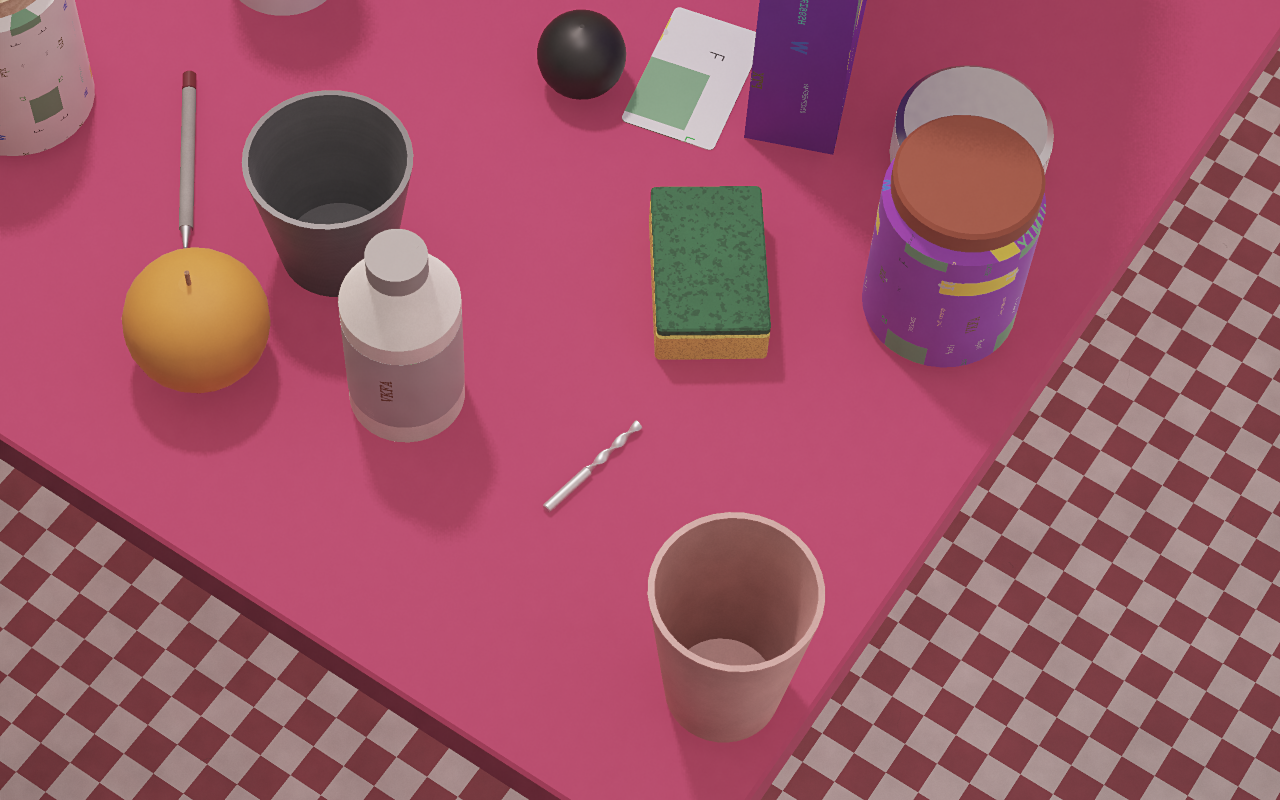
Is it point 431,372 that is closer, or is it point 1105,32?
point 431,372

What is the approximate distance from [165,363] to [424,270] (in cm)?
15.2

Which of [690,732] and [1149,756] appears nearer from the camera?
[690,732]

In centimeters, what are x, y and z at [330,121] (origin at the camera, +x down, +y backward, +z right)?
(-14.3, -137.2, -15.9)

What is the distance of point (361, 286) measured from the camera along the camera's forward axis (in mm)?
1271

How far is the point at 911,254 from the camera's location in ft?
4.278

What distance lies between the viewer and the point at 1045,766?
212.4cm

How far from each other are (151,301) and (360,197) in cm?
14.8

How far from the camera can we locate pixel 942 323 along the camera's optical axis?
1.340 metres

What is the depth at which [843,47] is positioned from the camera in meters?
1.369

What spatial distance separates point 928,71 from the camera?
4.859 feet

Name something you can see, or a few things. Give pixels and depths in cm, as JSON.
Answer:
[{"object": "pen", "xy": [187, 156], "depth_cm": 142.5}, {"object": "bottle", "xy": [402, 339], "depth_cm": 127.1}]

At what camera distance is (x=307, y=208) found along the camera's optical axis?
1412 mm

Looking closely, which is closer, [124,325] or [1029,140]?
[124,325]

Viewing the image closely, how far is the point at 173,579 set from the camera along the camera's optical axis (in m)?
2.182

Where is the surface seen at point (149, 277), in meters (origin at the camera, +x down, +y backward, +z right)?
(-0.061, -1.321, -0.243)

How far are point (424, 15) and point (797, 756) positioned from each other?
2.764 ft

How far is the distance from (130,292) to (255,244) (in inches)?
3.91
